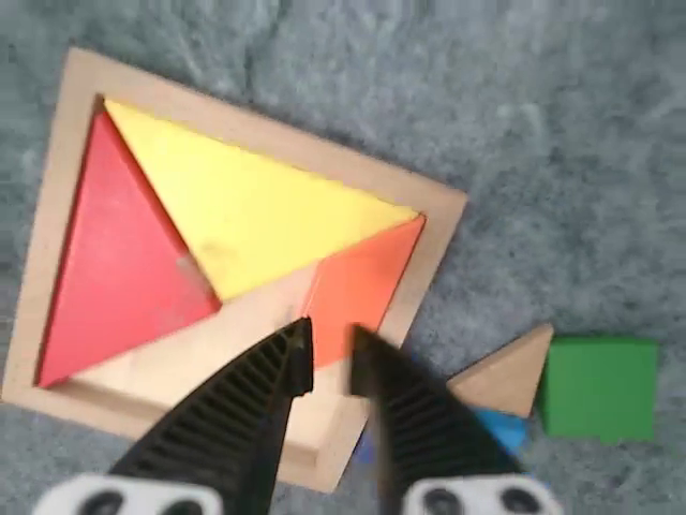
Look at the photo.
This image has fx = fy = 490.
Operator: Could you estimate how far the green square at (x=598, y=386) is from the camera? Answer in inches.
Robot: It's about 6.6 inches away.
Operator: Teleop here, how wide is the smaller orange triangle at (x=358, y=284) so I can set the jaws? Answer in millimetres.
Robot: Somewhere near 26 millimetres.
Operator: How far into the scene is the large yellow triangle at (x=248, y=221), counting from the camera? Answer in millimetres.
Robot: The camera is 151 millimetres from the large yellow triangle at (x=248, y=221).
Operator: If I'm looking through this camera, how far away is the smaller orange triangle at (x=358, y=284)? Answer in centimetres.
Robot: The camera is 15.8 centimetres from the smaller orange triangle at (x=358, y=284).
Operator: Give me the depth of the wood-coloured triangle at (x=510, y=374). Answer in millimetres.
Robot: 170 millimetres, roughly.
